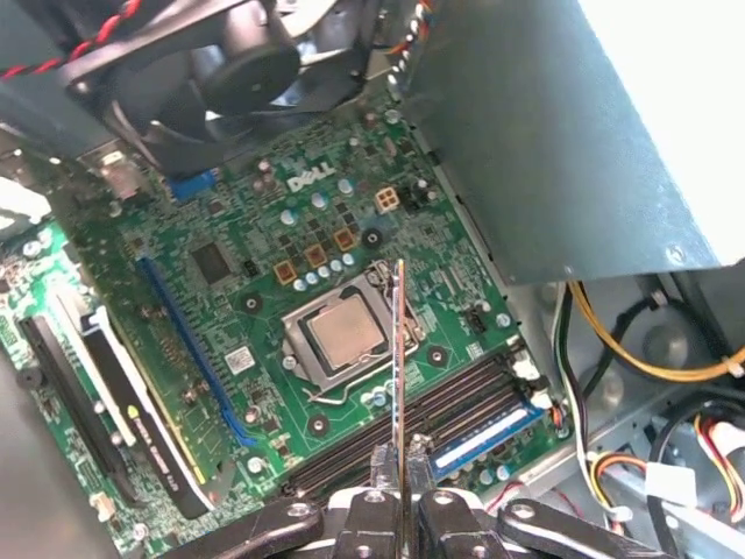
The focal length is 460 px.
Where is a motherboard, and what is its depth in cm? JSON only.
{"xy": [194, 326], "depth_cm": 24.5}
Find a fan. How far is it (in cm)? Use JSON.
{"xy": [218, 76], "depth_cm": 14.4}
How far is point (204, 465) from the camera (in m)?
0.179
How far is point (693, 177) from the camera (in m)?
0.125
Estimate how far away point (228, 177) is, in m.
0.249
